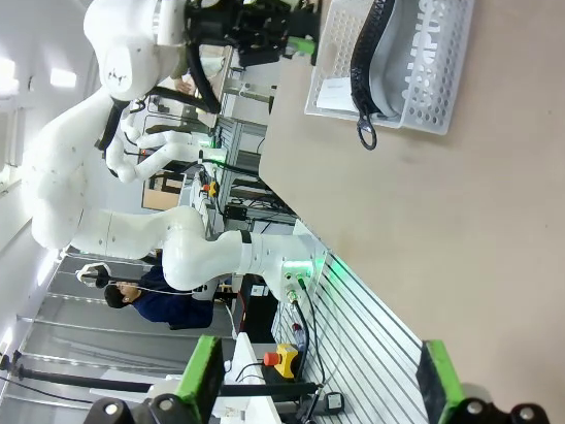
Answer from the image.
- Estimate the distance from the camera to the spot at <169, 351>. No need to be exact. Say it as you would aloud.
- Three hundred forty-eight centimetres
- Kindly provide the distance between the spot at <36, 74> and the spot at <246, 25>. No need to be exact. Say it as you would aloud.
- Three hundred sixteen centimetres
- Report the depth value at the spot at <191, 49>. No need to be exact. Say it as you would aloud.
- Forty-eight centimetres
